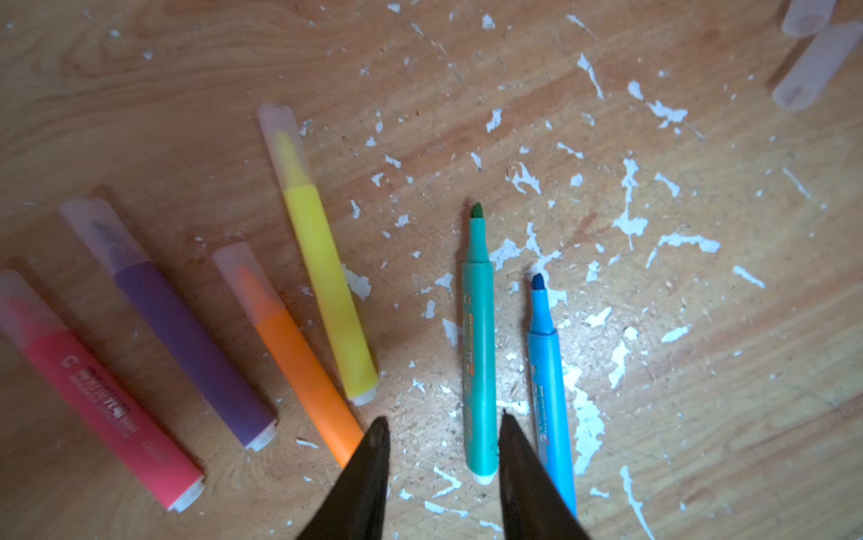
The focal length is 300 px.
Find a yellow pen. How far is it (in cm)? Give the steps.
Location: (358, 374)
Endpoints: (272, 105), (367, 402)
Size in the image = √((367 − 272)² + (402 − 105)²) = 312 px
Physical size ≈ 13.6 cm
Distance from the camera = focal length × physical size / size in the image = 300 × 13.6 / 312 = 13.1 cm
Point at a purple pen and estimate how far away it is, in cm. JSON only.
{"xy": [97, 226], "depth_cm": 13.6}
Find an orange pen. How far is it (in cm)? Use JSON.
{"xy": [235, 259], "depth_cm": 13.9}
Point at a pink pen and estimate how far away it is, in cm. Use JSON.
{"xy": [145, 448], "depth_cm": 13.9}
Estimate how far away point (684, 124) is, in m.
0.152
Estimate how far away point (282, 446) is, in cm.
15.1
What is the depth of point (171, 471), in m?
0.140
